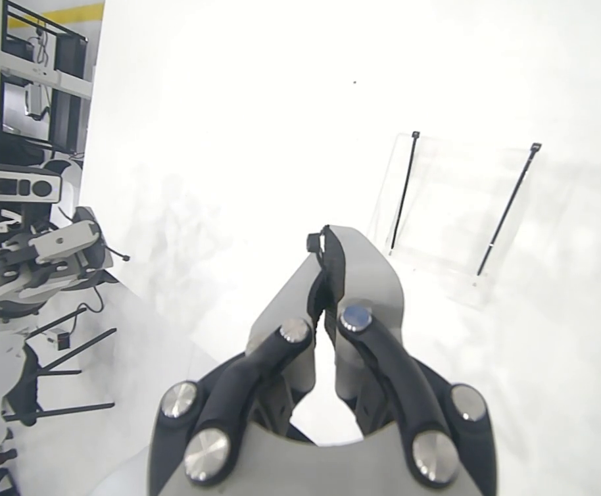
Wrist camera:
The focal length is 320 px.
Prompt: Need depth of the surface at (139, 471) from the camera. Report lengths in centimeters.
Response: Depth: 46.6 cm.

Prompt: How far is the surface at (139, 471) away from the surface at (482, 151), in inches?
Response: Roughly 24.2 in.

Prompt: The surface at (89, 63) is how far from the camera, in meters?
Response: The depth is 1.861 m.

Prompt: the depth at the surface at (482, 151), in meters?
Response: I'd say 0.214 m.

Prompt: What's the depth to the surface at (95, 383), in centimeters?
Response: Somewhere near 240.7 cm.

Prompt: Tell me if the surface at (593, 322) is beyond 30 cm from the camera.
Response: No

